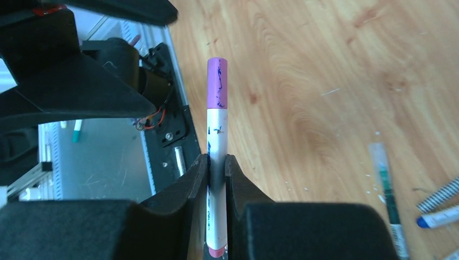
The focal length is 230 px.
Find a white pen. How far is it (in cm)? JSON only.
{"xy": [215, 135], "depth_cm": 13.7}
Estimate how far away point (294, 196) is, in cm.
29.4
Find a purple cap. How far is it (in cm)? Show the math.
Pixel: (217, 84)
Edge pixels: (217, 57), (217, 108)
Apparent span = 108 - 57 = 51 px
Physical span: about 3.0 cm
Distance from the camera = focal length * physical span / apparent span = 230 * 3.0 / 51 = 13.5 cm
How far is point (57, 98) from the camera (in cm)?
16.1
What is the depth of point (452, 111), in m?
0.224
